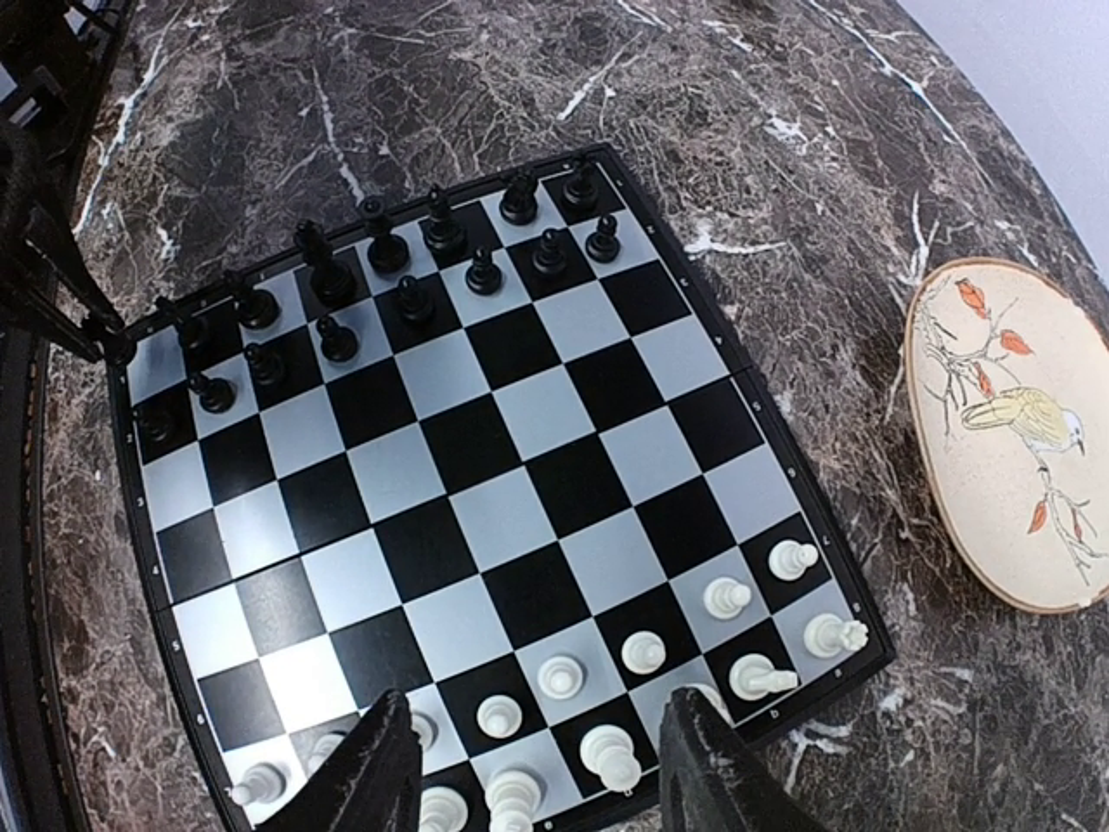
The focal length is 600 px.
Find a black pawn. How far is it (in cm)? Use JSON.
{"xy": [337, 338], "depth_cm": 23.7}
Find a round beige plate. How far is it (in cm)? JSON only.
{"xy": [1007, 363], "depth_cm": 25.9}
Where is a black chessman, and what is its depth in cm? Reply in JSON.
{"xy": [387, 252], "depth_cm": 24.9}
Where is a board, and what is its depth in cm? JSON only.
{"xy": [525, 481], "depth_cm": 22.6}
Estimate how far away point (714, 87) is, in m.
0.330
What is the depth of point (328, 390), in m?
0.236
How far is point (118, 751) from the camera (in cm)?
19.4
